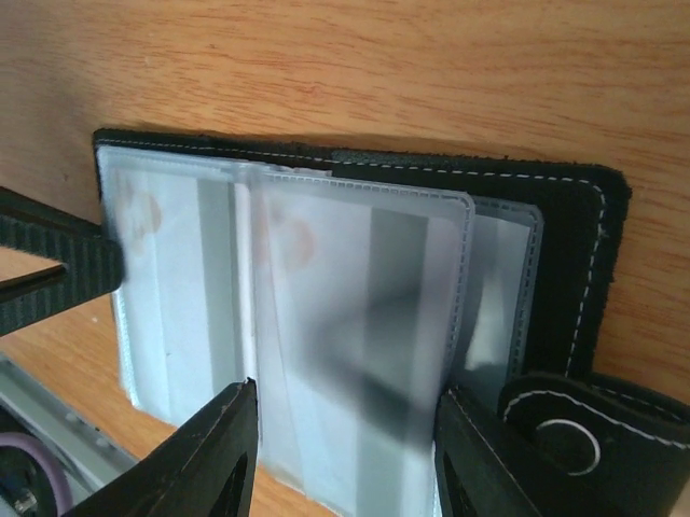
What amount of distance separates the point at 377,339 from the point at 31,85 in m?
0.166

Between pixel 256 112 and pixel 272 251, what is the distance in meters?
0.037

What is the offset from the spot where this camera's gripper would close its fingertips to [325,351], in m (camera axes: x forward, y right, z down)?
(0.010, -0.005, -0.010)

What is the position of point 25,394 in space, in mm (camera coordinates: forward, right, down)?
(260, -197, 87)

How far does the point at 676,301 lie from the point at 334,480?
0.092 meters

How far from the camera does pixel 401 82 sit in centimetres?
9.0

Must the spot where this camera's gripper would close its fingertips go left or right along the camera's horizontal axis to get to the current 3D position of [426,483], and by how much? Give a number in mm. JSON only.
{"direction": "right", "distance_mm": 19}

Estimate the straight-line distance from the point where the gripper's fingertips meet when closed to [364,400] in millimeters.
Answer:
9

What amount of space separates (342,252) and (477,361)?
3.7cm

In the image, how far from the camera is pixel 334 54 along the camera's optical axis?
0.096m

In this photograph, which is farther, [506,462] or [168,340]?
[168,340]

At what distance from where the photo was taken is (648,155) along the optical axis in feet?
0.237

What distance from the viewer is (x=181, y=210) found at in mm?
119

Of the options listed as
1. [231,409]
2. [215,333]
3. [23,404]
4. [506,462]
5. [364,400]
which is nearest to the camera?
[506,462]

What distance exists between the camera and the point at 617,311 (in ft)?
0.266

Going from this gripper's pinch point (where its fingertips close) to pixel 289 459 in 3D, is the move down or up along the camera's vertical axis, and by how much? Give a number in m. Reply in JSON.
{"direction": "down", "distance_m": 0.027}

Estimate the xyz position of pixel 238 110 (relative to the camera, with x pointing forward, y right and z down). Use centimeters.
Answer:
(11.4, -2.8, -3.9)

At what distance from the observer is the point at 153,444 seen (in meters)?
0.187

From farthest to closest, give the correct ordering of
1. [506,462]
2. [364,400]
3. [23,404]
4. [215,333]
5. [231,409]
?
[23,404], [215,333], [364,400], [231,409], [506,462]

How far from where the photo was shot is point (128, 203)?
5.09 inches

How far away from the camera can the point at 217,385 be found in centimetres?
13.2

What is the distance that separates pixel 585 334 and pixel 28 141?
20.8 centimetres

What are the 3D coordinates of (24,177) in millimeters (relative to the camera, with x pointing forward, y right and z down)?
(182, -138, -34)

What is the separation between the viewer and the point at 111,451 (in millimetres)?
239

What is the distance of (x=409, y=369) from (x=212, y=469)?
0.045 meters

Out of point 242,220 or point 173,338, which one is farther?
point 173,338

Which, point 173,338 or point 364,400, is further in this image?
point 173,338
